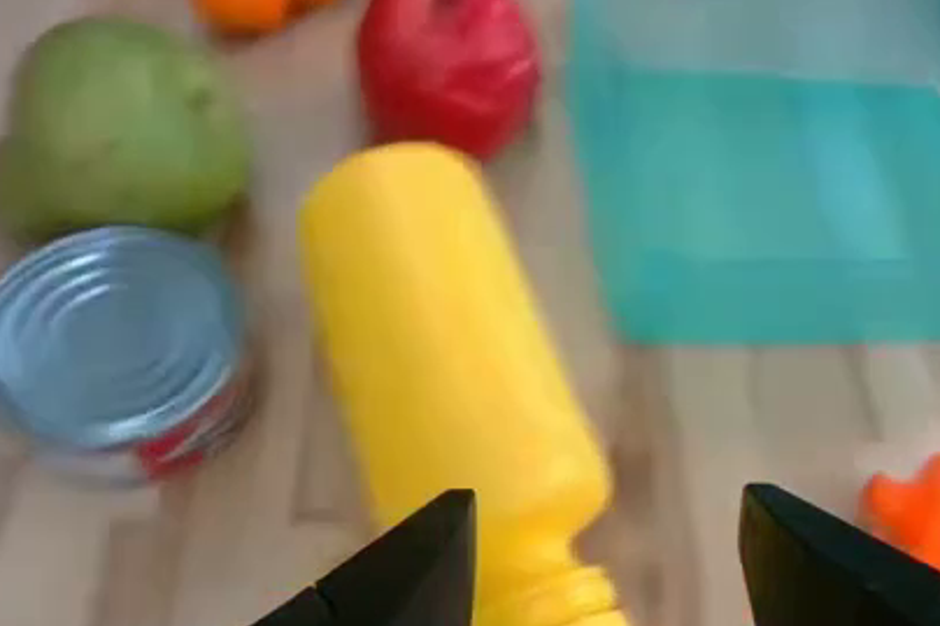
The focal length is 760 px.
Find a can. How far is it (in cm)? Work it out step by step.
Pixel: (108, 368)
Endpoints: (94, 231), (119, 481)
Size in the image = sqrt((119 - 94)**2 + (481 - 231)**2) = 251 px
True size ~ 8.5 cm
Depth = focal length * true size / size in the image = 760 * 8.5 / 251 = 25.7 cm
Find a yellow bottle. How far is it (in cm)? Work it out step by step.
Pixel: (459, 406)
Endpoints: (369, 493), (576, 403)
Size in the image = sqrt((576 - 369)**2 + (493 - 403)**2) = 226 px
True size ~ 6.8 cm
Depth = focal length * true size / size in the image = 760 * 6.8 / 226 = 22.9 cm
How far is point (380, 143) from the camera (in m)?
0.319
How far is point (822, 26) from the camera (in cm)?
43.5
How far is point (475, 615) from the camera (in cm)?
21.4
